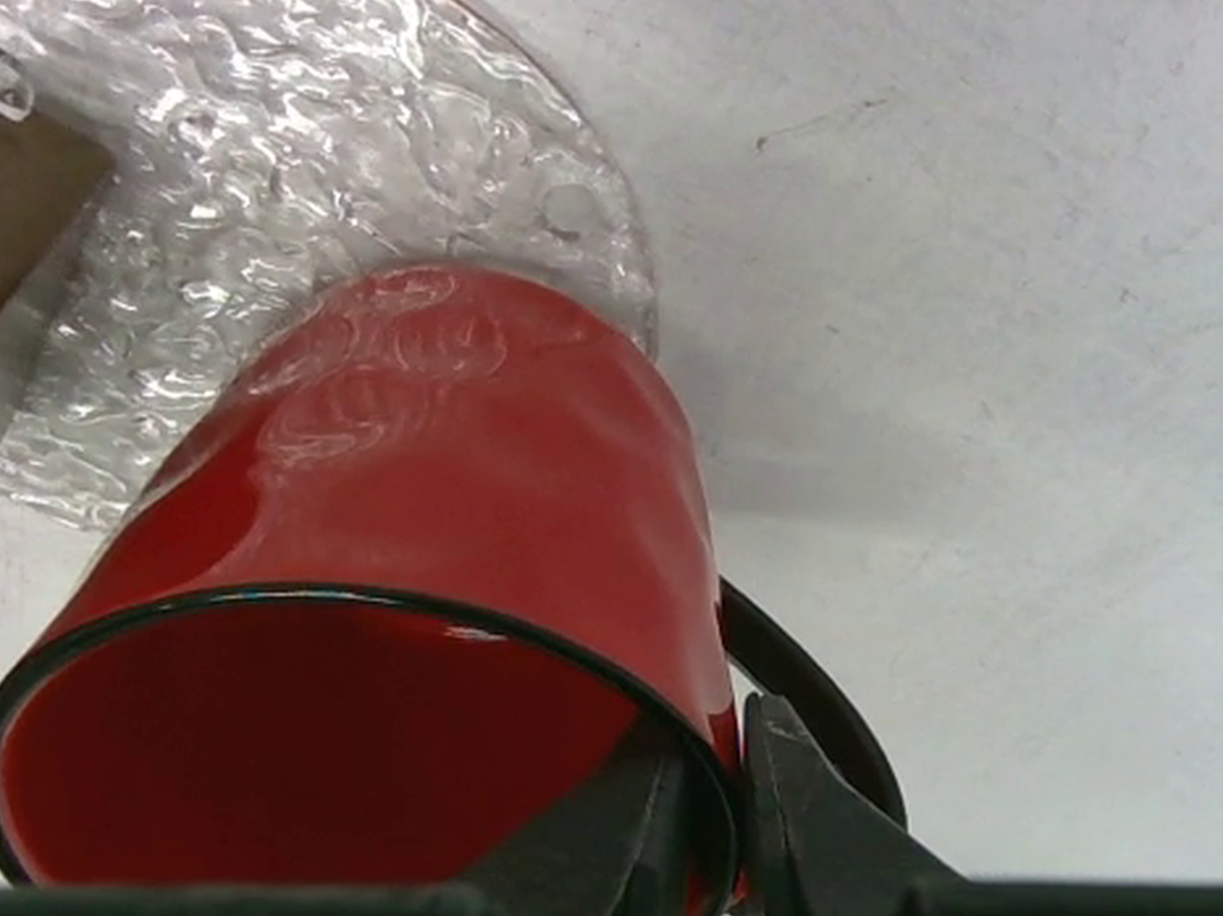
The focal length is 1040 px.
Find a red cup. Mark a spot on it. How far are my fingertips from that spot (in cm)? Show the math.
Where the fingertips would meet: at (714, 709), depth ≈ 14.9 cm
Red cup: at (410, 581), depth ≈ 9.9 cm
Ahead = object depth − fingertip depth = 9.9 − 14.9 = -5.0 cm
Right of the fingertips ≈ -2.8 cm
Down from the fingertips ≈ -1.9 cm
Total distance = √(ahead² + right² + down²) = √((-5.0)² + (-2.8)² + (-1.9)²) = 6.0 cm
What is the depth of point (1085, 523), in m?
0.232
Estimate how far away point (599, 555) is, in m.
0.117
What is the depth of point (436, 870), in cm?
16.6
